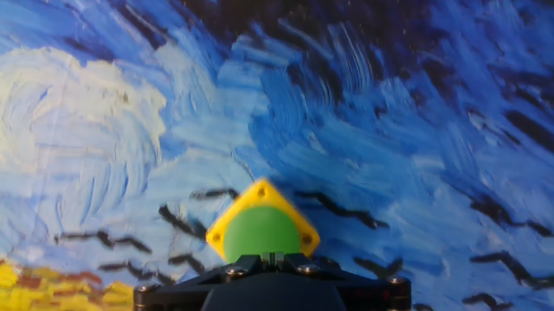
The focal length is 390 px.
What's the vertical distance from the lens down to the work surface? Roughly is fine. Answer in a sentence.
The lens's height over the work surface is 359 mm.
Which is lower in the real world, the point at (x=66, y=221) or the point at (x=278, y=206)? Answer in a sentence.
The one that's lower is the point at (x=66, y=221).
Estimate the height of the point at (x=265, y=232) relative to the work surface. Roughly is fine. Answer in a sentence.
Measured up from the work surface, the point at (x=265, y=232) is at 105 mm.
